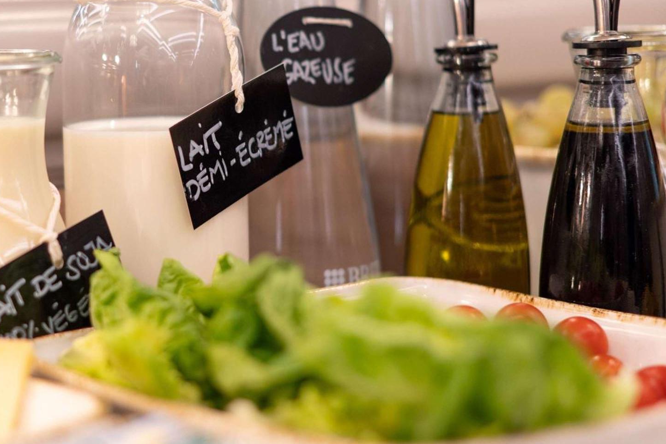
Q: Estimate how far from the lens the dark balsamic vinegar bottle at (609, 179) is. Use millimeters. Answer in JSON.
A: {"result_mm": 909}
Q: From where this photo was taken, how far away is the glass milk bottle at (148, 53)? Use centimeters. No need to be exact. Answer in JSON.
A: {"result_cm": 93}
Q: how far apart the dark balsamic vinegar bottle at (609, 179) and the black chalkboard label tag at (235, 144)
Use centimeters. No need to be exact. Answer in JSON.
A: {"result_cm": 22}
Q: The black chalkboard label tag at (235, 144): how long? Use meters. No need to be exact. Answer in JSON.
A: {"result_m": 0.09}
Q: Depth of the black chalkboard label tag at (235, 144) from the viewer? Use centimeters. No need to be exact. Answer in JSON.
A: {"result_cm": 94}
